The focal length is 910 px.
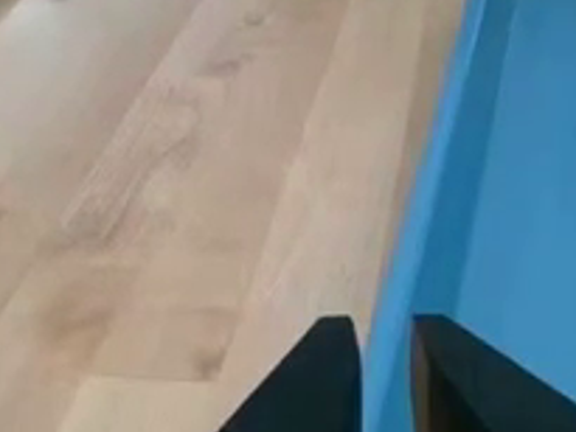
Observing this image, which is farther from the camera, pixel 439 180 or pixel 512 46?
pixel 512 46

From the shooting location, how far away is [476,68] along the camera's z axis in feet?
1.34

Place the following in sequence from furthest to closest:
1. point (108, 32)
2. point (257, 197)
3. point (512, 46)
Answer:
1. point (108, 32)
2. point (512, 46)
3. point (257, 197)

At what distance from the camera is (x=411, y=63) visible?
45.8 cm

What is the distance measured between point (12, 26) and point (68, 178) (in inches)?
7.87

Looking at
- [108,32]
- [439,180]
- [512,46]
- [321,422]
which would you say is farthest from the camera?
[108,32]

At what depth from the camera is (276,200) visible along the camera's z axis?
0.39 m

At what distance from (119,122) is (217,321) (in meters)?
0.16

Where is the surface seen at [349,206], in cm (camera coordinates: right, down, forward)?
(2.5, -0.4, 37.3)

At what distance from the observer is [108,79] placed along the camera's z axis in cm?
49.8

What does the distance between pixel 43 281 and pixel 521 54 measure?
250 millimetres

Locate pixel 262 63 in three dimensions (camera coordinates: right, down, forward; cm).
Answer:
(-1.4, -8.2, 48.3)

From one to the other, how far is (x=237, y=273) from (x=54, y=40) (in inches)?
10.44

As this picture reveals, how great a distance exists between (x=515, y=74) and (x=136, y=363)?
228 millimetres

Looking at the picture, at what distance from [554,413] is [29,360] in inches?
11.09

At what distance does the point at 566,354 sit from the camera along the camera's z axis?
0.29 m

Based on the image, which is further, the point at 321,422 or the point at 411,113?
the point at 411,113

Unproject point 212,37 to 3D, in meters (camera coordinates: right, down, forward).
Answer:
(-0.044, -0.102, 0.518)

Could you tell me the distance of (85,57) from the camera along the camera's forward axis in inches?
20.66

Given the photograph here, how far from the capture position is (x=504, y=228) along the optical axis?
343 millimetres

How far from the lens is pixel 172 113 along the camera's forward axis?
1.502 feet

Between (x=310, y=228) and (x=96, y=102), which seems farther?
(x=96, y=102)

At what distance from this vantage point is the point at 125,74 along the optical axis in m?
0.50
